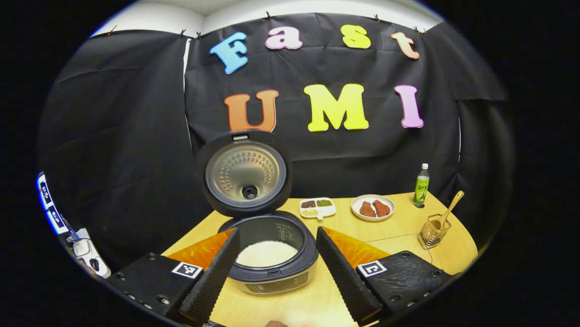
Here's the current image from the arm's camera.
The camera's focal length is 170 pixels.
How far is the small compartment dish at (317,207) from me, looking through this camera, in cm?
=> Around 66.6 cm.
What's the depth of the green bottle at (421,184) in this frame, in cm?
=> Around 51.4 cm.
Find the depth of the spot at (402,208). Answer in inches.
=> Around 22.2 in.
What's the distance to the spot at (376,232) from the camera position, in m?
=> Around 0.455 m.
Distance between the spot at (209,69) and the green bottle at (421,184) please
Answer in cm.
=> Around 133.1 cm.
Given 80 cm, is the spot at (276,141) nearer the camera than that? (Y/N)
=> Y.
